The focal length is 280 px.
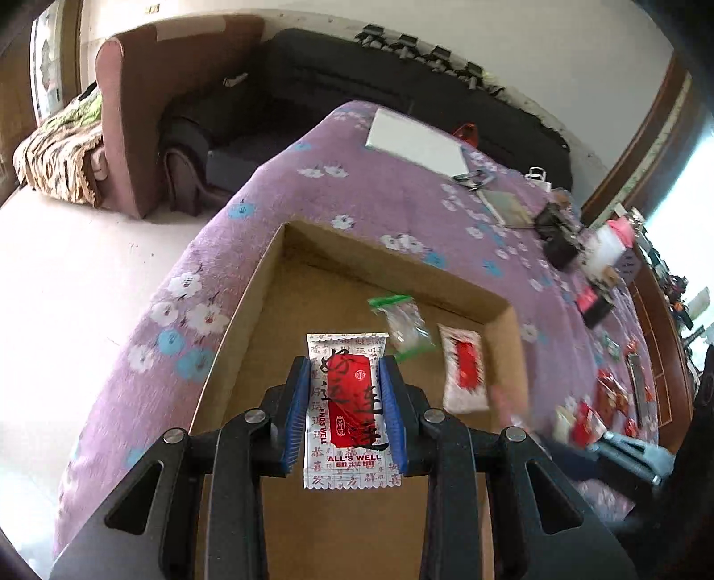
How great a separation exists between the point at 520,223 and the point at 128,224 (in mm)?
1500

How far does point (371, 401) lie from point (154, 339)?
137 mm

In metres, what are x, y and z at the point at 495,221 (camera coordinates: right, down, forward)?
(0.227, -0.106, 0.359)

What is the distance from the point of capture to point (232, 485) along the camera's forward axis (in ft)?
0.161

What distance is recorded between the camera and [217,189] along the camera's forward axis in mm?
998

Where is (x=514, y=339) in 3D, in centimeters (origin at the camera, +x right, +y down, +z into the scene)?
(14.1, 3.9, 19.4)

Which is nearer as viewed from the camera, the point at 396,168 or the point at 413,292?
the point at 413,292

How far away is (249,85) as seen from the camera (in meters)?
1.027

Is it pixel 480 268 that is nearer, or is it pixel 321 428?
pixel 321 428

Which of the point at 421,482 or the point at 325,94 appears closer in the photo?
the point at 421,482

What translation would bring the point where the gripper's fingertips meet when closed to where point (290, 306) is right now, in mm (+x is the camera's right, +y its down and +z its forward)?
(-37, -26, 56)

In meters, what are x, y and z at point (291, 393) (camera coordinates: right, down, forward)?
(-0.018, 0.035, 0.090)

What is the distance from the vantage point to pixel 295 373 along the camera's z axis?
10.3 cm

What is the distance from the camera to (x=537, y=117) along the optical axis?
1.048 m

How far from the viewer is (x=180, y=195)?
3.481 ft

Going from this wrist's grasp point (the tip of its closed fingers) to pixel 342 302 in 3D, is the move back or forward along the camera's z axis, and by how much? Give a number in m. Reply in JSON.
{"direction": "forward", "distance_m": 0.070}

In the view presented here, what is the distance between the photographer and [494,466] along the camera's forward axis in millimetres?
62

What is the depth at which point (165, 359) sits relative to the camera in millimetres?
138

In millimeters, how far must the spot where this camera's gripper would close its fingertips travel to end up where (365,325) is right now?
68

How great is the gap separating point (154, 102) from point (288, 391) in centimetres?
120.5

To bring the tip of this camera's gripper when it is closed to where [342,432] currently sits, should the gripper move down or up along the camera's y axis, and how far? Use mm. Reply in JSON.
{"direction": "down", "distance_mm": 20}

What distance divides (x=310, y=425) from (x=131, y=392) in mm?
116

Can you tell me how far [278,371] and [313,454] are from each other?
0.241ft

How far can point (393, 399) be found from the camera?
0.289 feet

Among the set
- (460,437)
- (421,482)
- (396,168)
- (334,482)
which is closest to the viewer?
(460,437)

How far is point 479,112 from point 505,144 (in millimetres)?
220

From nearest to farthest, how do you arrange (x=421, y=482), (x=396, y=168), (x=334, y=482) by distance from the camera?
(x=334, y=482), (x=421, y=482), (x=396, y=168)
